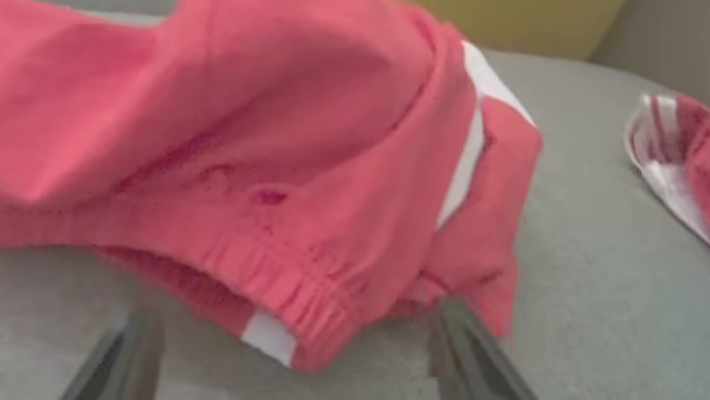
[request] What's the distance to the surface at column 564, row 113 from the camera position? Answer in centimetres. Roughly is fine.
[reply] 47 centimetres.
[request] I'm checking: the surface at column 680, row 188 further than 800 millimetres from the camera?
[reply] No.
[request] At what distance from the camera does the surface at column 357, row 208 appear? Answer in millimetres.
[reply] 174 millimetres.
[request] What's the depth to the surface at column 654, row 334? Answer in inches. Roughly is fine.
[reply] 11 inches.
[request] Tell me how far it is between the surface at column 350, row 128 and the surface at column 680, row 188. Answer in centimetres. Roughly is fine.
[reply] 27 centimetres.
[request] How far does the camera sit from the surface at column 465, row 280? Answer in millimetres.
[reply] 222 millimetres.
